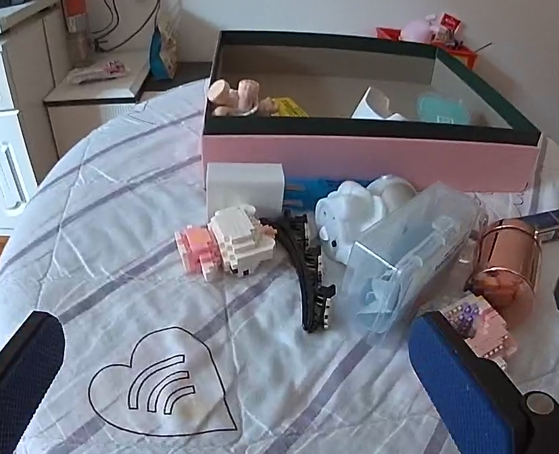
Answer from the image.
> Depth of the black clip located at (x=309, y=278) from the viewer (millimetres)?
Around 229 millimeters.
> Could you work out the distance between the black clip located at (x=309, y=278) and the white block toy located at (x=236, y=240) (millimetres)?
Around 46 millimeters.
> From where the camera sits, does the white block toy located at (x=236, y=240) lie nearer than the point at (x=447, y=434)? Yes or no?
No.
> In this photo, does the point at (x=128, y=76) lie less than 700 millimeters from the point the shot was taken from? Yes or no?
No.
